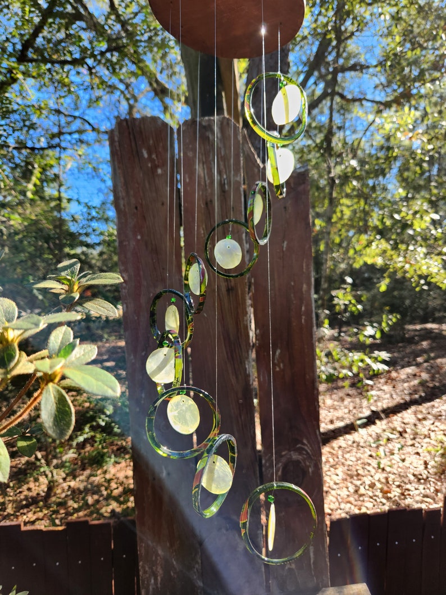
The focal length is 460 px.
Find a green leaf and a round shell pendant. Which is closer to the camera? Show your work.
Green leaf: at (94, 380), depth ≈ 36.8 cm
Round shell pendant: at (183, 414), depth ≈ 45.8 cm
Depths: 36.8 < 45.8
Closer to the camera: green leaf
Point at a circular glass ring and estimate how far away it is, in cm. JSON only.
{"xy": [203, 469], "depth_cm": 43.7}
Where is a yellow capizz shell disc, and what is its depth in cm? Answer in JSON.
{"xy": [272, 526], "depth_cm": 48.9}
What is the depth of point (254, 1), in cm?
56.5
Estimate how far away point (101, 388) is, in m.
0.362
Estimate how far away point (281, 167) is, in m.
0.491
